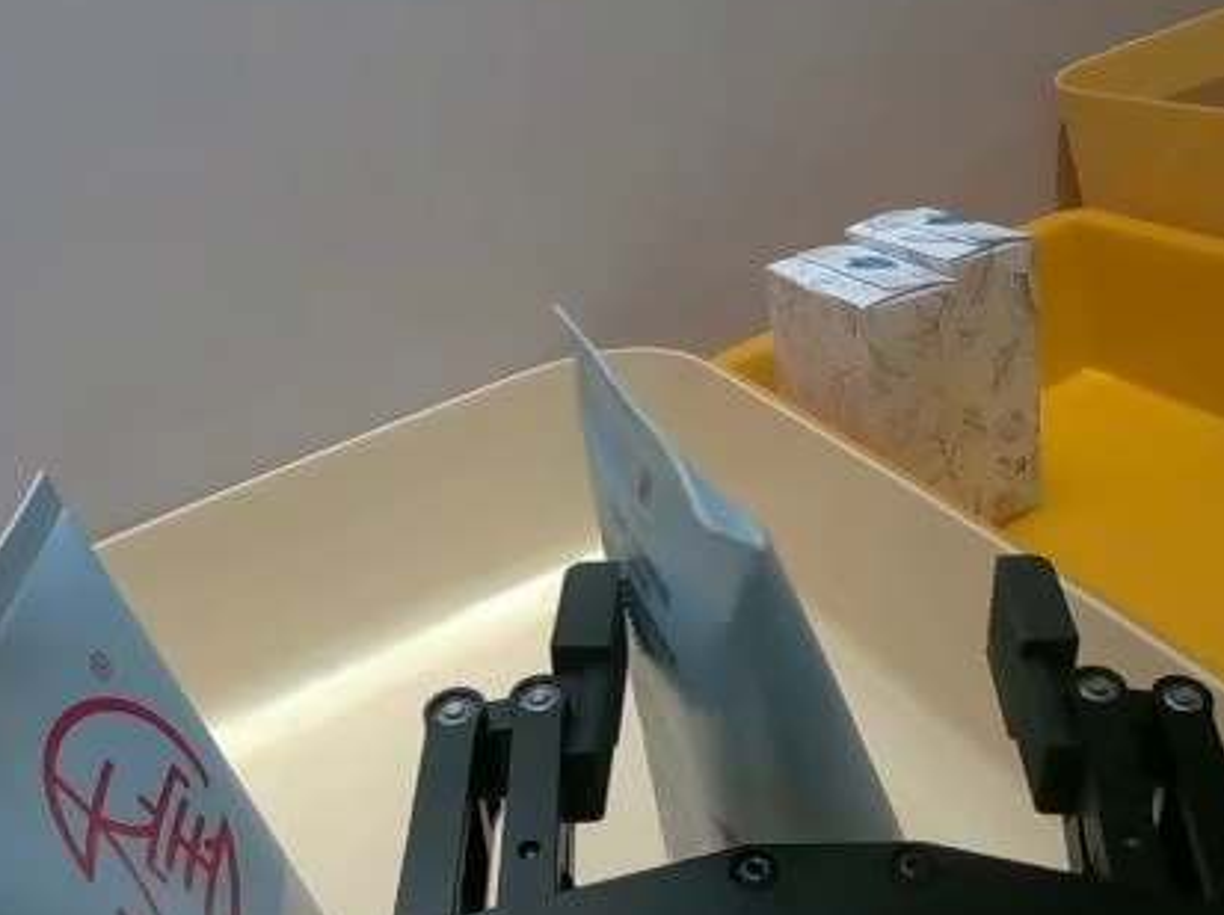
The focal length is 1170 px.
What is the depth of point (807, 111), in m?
0.44
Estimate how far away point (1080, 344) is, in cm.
48.3
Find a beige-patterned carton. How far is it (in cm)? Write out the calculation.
Position in the image: (988, 430)
Endpoints: (927, 208), (1039, 488)
Size in pixels = √((1039 − 927)² + (488 − 208)²) = 302 px
Physical size ≈ 10.3 cm
Depth = focal length × physical size / size in pixels = 1170 × 10.3 / 302 = 39.9 cm
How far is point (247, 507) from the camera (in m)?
0.38
